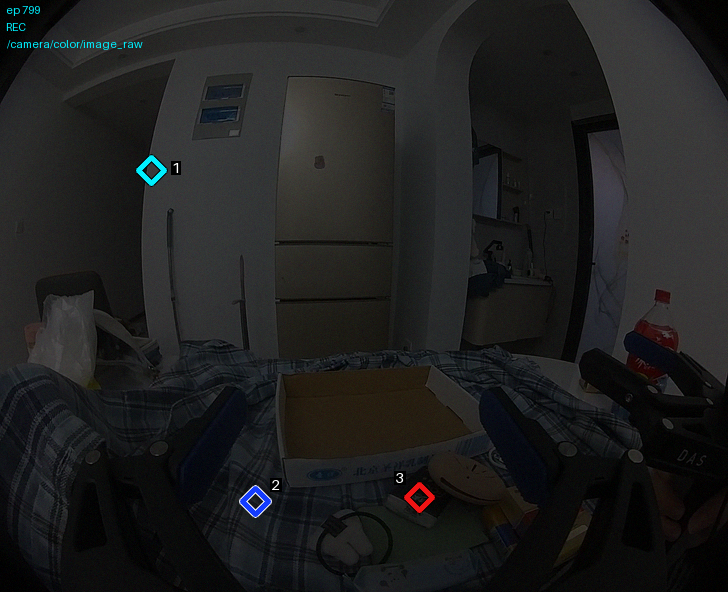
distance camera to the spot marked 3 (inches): 7.5
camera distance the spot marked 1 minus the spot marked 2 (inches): 40.8
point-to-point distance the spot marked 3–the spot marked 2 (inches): 5.6
